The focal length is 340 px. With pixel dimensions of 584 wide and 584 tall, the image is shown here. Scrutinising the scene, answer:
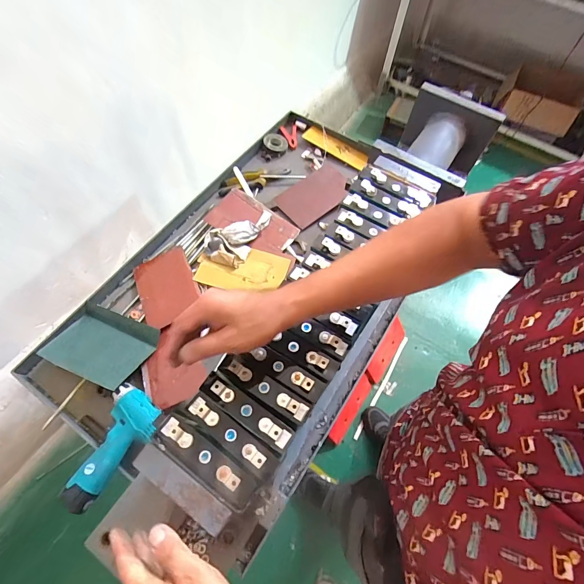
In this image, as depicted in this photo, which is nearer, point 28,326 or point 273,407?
point 273,407

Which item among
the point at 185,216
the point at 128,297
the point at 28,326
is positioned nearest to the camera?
the point at 128,297

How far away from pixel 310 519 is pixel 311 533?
0.044m

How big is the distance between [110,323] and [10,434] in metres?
0.887

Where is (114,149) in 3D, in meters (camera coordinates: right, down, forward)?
(-0.582, -0.467, 1.116)

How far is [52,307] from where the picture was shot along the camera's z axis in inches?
49.07

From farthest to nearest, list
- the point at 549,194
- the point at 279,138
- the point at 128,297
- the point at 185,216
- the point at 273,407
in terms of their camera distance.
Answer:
the point at 279,138
the point at 185,216
the point at 128,297
the point at 273,407
the point at 549,194

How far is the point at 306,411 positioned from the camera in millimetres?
436

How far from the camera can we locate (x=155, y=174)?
4.285ft

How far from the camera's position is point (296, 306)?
0.366m

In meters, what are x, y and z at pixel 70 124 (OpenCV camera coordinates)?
(-0.625, -0.472, 0.957)

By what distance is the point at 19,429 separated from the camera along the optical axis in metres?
1.238

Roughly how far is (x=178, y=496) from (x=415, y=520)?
10.23 inches

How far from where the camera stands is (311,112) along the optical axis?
212.8 cm

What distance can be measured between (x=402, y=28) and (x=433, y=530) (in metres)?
2.709

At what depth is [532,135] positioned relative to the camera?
2.170 m

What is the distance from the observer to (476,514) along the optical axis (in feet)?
0.723

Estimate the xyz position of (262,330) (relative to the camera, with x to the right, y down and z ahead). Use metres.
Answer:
(-0.032, 0.041, 0.361)

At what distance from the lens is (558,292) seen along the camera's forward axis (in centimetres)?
22.8

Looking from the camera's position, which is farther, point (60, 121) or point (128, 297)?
point (60, 121)

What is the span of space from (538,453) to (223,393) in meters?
0.335

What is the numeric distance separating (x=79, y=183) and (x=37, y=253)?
255 mm

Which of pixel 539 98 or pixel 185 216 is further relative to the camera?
pixel 539 98
